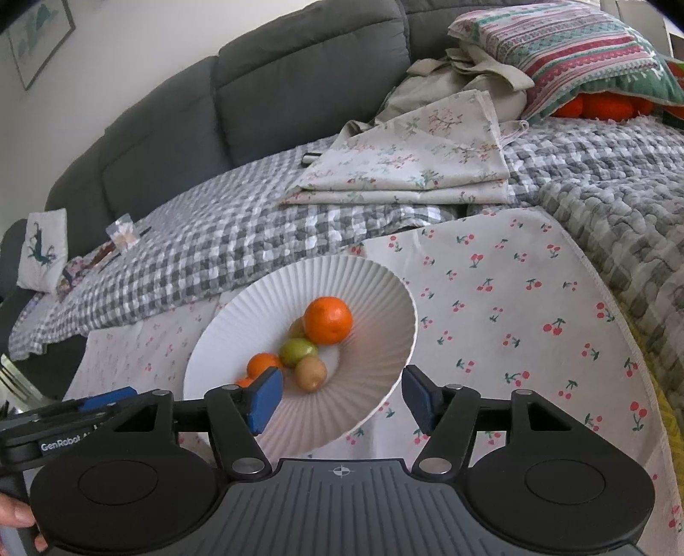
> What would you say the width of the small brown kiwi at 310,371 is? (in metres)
0.026 metres
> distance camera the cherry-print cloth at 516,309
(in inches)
8.8 inches
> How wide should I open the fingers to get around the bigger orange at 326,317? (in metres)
0.041 metres
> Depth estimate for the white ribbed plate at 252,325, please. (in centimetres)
31.5 centimetres
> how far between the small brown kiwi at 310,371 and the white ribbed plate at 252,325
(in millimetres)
103 millimetres
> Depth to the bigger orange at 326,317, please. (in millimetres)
255 millimetres
